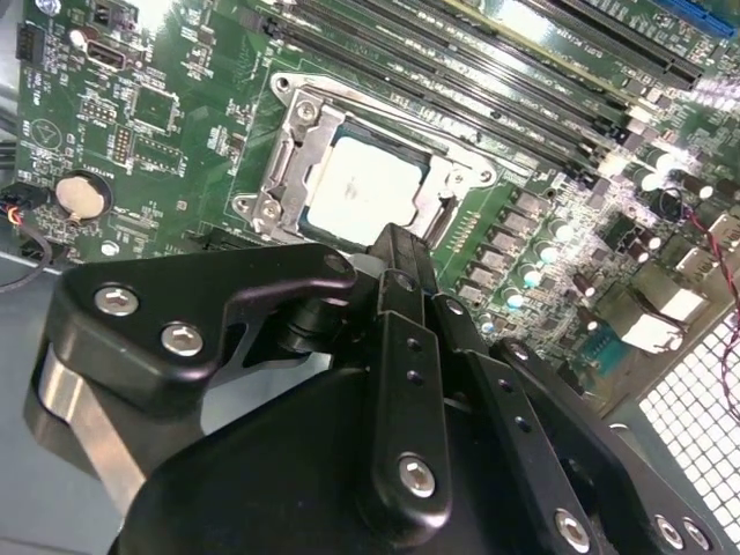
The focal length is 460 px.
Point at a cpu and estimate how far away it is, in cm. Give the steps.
Pixel: (362, 192)
Opposite edges: (343, 237), (383, 151)
Size in pixels = √((383 − 343)² + (237 − 151)²) = 95 px
Physical size ≈ 4.3 cm
Distance = focal length × physical size ÷ size in pixels = 460 × 4.3 ÷ 95 = 20.8 cm
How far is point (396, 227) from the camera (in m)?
0.158
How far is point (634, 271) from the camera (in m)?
0.233
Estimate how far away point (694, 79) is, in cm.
17.6
